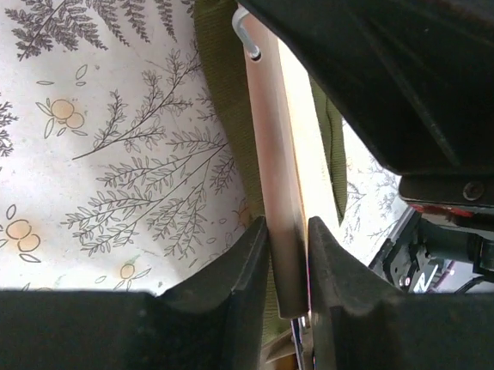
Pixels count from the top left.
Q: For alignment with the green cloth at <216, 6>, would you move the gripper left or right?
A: Left
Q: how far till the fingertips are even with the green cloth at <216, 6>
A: Around 13.7 centimeters
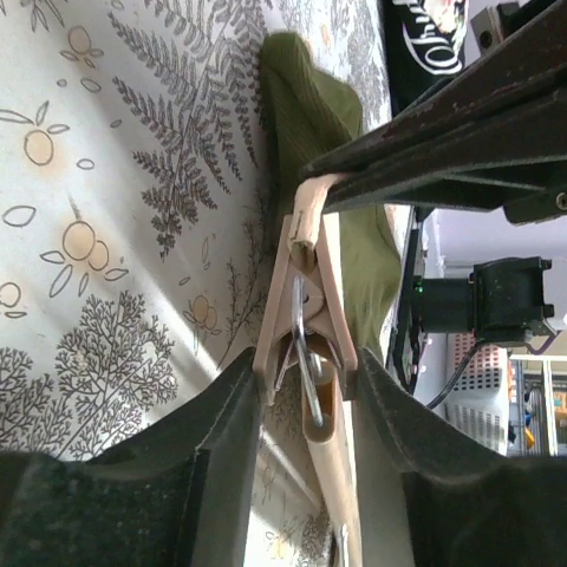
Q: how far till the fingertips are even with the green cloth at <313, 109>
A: Around 13.7 centimeters
